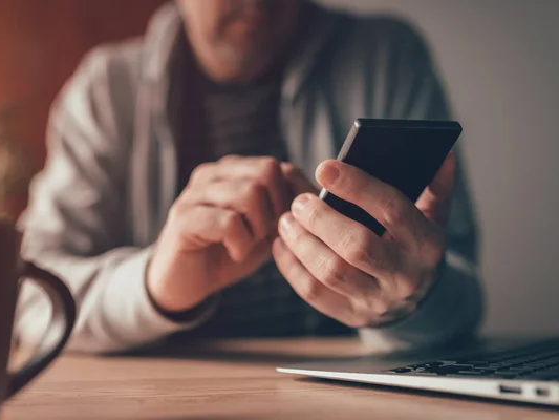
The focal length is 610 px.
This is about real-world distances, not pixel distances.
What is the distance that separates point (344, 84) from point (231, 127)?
209 millimetres

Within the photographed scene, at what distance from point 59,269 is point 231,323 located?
33 cm

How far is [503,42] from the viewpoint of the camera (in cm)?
117

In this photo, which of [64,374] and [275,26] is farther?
[275,26]

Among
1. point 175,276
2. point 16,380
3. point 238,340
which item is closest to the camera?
point 16,380

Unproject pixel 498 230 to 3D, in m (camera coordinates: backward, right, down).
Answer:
(-1.16, 0.42, 0.04)

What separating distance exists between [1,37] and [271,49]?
0.54 m

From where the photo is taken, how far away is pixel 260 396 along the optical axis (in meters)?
0.41

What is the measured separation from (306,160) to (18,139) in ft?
1.87

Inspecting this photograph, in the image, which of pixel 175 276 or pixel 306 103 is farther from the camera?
pixel 306 103

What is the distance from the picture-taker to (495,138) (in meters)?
1.16

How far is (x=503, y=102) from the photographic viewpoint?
3.80ft

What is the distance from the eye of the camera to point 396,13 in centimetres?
121

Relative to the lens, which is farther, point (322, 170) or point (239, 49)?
point (239, 49)

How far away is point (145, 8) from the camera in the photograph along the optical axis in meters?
1.26

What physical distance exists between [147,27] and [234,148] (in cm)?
40

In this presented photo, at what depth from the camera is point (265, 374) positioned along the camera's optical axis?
1.66 feet

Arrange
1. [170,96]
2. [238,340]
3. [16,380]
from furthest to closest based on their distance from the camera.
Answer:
[170,96]
[238,340]
[16,380]

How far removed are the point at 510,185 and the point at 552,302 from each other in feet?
0.77

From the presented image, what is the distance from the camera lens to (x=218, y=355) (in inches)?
24.5

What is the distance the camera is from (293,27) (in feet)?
3.56

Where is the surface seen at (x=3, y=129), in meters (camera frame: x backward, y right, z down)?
(-1.14, -0.51, -0.15)

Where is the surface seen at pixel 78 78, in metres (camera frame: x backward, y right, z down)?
(-1.10, -0.36, -0.24)
